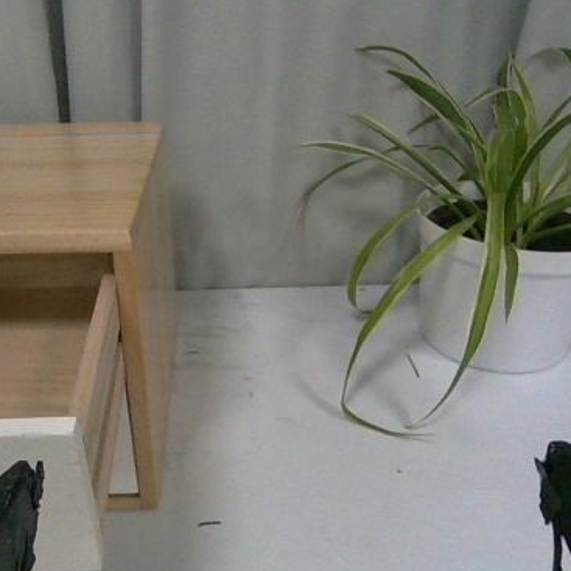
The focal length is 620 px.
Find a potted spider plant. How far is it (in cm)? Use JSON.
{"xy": [521, 266], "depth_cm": 49.2}
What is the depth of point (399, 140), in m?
0.589
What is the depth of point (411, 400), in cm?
53.2
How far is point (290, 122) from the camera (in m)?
0.594
